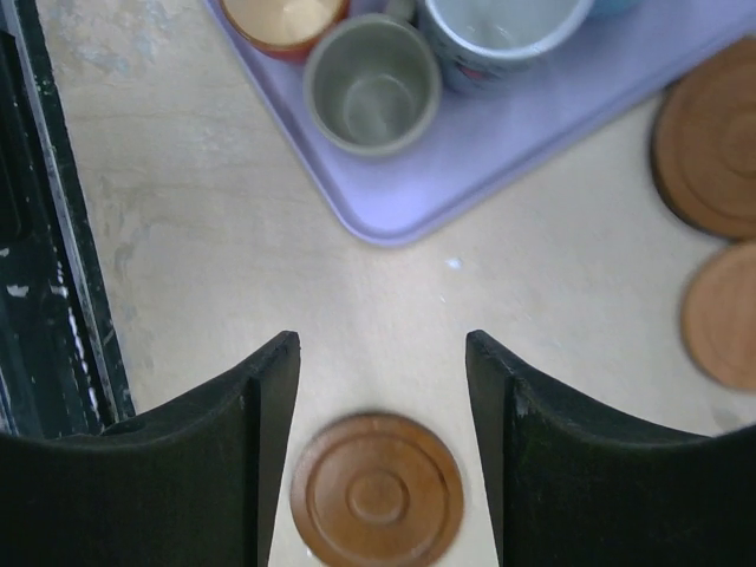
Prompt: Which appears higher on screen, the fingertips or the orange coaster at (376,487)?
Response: The fingertips.

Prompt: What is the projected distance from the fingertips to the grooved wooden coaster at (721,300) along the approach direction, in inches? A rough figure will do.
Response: ~3 inches.

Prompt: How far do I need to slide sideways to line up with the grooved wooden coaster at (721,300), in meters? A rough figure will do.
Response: Right by 0.20 meters.

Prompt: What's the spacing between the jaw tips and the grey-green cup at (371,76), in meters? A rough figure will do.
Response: ~0.18 meters.

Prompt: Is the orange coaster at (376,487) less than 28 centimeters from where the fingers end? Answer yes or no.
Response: Yes.

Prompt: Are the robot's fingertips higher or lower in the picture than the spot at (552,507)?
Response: Higher.

